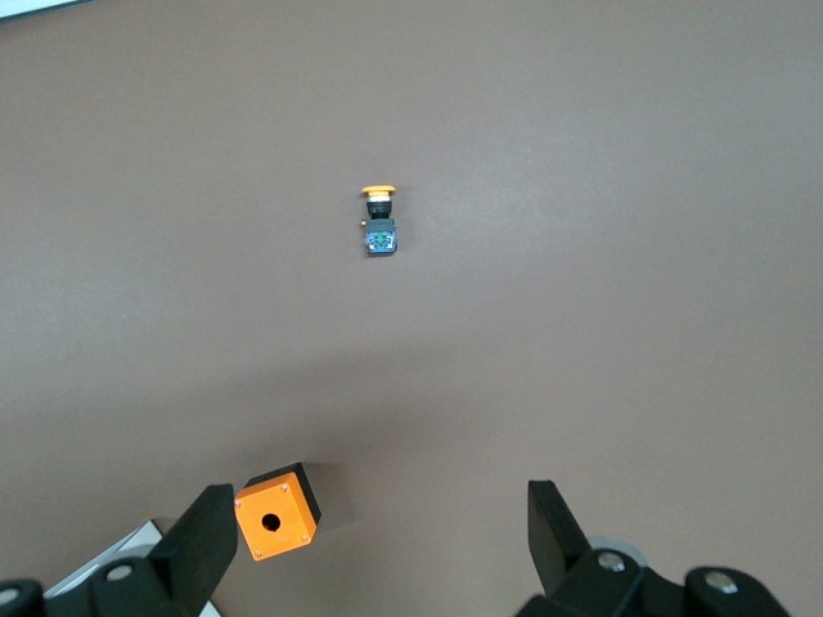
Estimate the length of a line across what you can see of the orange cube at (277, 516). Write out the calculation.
Real span ≈ 8.5 cm
Endpoints: (265, 480), (289, 550)
Span in the image = √((289 − 265)² + (550 − 480)²) = 74 px
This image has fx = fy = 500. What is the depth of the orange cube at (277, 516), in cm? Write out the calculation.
Depth = focal length × real span / span in the image = 500 × 8.5 / 74 = 57.4 cm
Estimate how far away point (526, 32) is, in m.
0.57
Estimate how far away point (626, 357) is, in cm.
60.6
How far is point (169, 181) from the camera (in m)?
0.60
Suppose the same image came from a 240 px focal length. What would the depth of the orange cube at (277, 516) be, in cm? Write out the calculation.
Depth = focal length × real span / span in the image = 240 × 8.5 / 74 = 27.6 cm
